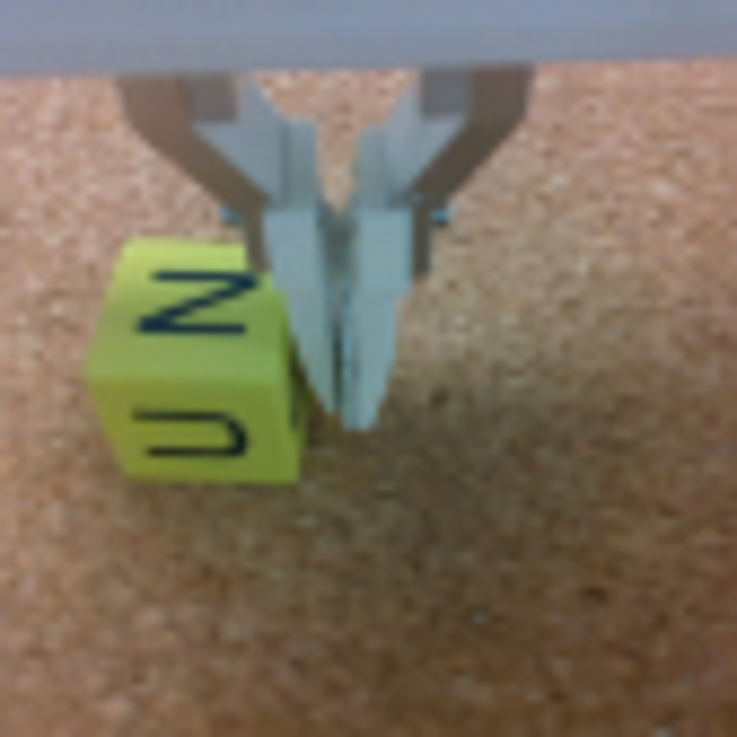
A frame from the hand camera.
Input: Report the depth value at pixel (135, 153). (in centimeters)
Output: Roughly 24.4 centimeters from the viewpoint.
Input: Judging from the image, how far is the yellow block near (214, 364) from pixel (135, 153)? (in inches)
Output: Somewhere around 3.9 inches.
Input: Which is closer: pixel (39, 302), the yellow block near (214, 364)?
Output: The yellow block near (214, 364) sits closer.
